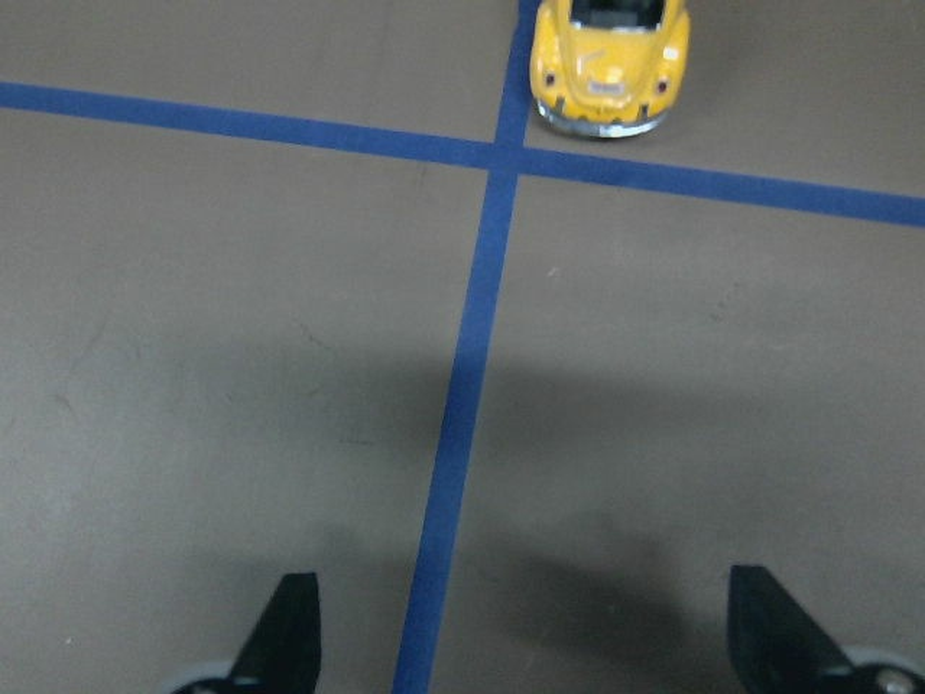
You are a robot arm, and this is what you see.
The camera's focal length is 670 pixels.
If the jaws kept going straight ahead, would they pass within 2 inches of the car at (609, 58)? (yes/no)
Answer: No.
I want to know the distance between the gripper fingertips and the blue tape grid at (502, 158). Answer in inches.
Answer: 5.5 inches.
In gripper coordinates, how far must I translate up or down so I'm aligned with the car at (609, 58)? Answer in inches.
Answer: 5.5 inches up.
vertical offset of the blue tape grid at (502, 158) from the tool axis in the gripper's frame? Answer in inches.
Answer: 4.5 inches up.
